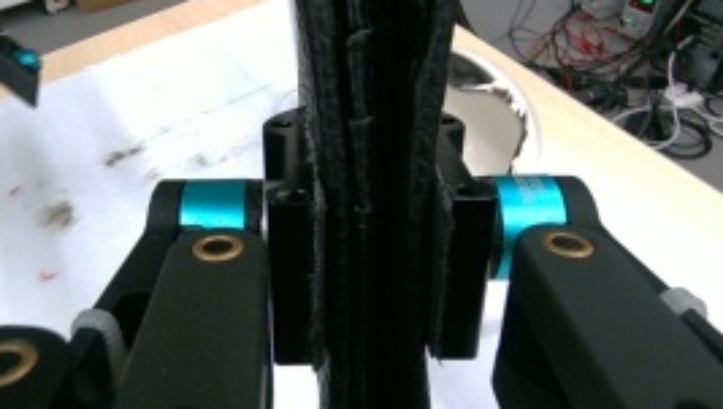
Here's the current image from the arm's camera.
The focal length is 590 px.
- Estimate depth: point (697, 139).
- 141.0 centimetres
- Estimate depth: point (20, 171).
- 44.8 centimetres
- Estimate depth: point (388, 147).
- 9.0 centimetres
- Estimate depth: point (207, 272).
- 7.0 centimetres
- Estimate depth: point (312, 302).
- 8.9 centimetres
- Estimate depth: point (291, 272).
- 8.8 centimetres
